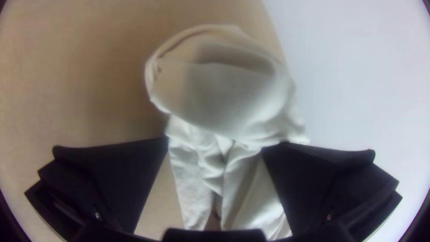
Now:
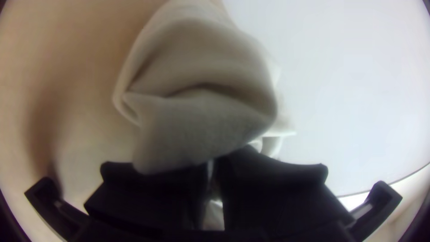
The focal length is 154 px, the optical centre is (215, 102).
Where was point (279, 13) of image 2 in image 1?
[333, 134]
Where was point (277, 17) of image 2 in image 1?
[331, 137]
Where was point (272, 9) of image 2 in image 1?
[330, 130]
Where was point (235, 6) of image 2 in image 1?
[305, 122]
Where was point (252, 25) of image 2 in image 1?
[313, 139]
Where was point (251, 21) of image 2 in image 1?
[313, 136]
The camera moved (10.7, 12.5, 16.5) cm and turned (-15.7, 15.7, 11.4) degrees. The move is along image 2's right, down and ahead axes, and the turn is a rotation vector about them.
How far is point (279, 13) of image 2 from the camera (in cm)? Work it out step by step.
Same point in image 1: (333, 134)
Lens distortion: too large to triangulate
Estimated depth ≈ 28.7 cm
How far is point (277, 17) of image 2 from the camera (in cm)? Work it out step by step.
Same point in image 1: (331, 137)
Lens distortion: too large to triangulate
Estimated depth ≈ 29.4 cm
